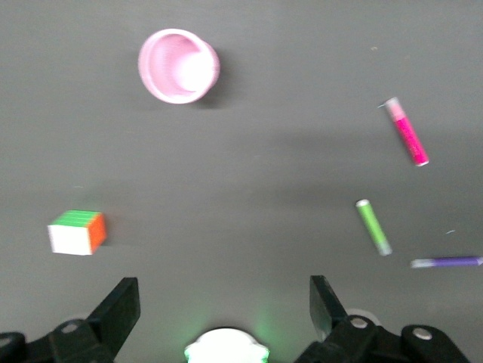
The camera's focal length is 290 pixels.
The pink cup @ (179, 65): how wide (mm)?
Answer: 102 millimetres.
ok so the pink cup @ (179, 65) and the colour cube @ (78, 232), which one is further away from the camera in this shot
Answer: The colour cube.
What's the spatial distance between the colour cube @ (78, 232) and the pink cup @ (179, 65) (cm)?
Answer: 34.1 centimetres.
